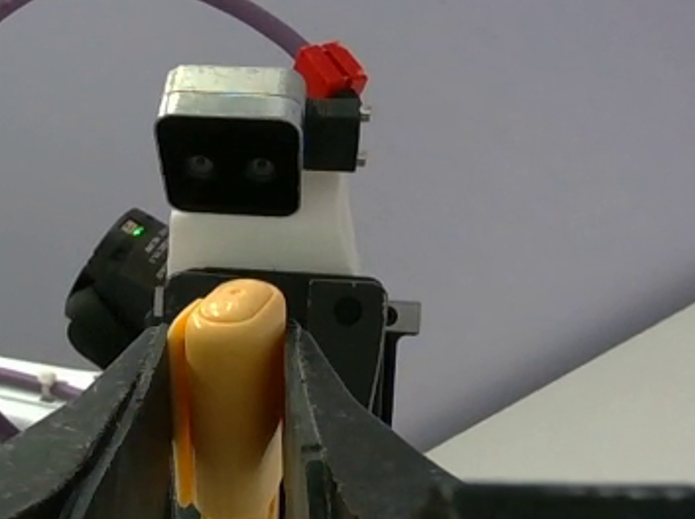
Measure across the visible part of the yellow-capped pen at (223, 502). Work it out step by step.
Physical size ≈ 1.8 cm
Opposite edges: (179, 501), (276, 504)
Size in the image = √((276 − 179)² + (504 − 501)²) = 97 px
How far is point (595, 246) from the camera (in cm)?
77.5
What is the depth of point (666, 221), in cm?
76.9
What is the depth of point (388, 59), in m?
0.71
